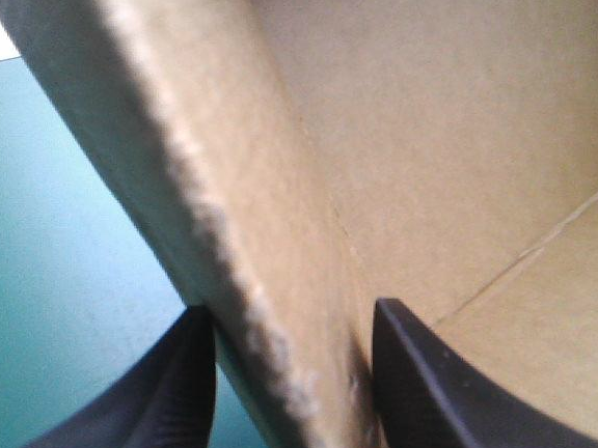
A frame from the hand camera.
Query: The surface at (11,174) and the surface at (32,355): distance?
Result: 14.6 cm
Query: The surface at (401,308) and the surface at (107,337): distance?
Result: 28.8 cm
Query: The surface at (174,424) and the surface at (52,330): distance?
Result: 30.2 cm
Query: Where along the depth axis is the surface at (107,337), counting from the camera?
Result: 34.9 cm
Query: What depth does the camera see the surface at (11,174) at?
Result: 39.5 cm
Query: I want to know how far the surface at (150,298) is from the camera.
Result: 36.8 cm
